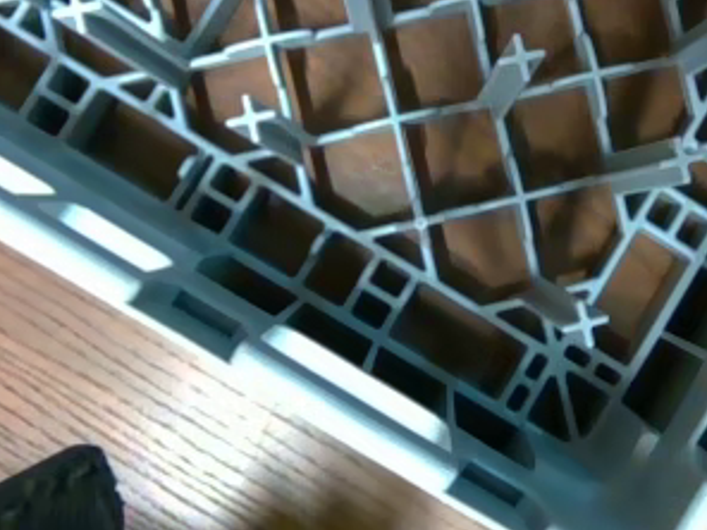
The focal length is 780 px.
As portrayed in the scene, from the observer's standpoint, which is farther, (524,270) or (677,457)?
(524,270)

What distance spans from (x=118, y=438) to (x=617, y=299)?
19.6 centimetres

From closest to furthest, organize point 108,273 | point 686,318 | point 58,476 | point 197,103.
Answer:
point 58,476 < point 108,273 < point 686,318 < point 197,103

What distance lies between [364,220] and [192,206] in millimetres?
62

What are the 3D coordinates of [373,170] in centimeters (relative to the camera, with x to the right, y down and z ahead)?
(0.9, -3.6, 29.7)

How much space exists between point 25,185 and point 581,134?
188 millimetres

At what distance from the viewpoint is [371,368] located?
0.277 metres

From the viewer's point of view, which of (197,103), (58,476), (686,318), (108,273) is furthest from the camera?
(197,103)

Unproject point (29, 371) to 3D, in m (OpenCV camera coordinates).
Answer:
(-0.119, 0.039, 0.315)

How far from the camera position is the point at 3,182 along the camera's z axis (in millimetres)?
226

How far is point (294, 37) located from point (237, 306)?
0.348ft

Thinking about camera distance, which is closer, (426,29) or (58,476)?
(58,476)

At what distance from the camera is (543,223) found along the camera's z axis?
28.9 cm

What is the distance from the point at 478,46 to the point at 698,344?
0.137m

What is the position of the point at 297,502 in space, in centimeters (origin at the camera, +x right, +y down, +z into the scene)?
(-2.0, 9.1, 31.0)

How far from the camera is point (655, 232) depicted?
27.7 centimetres

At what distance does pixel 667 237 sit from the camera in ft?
0.907

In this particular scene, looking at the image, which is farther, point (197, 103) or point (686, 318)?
point (197, 103)

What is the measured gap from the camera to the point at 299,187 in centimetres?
29.4

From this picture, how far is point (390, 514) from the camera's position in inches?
12.08

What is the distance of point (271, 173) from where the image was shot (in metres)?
0.295

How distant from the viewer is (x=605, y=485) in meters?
0.243

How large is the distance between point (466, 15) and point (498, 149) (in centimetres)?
5.3
